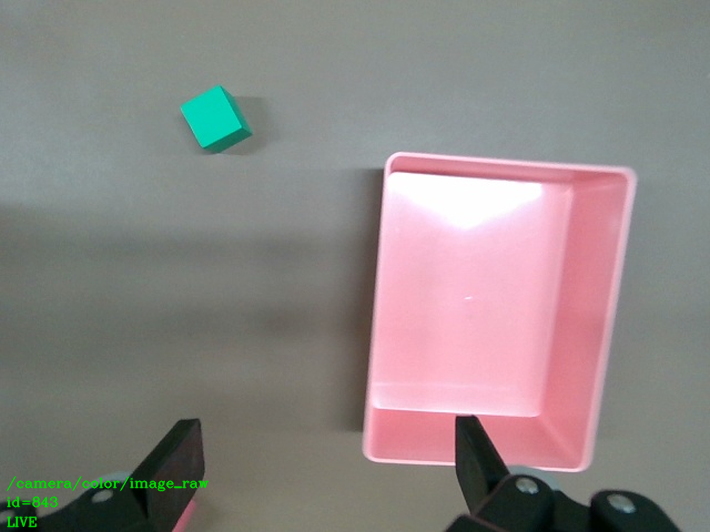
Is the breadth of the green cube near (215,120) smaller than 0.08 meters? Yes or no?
yes
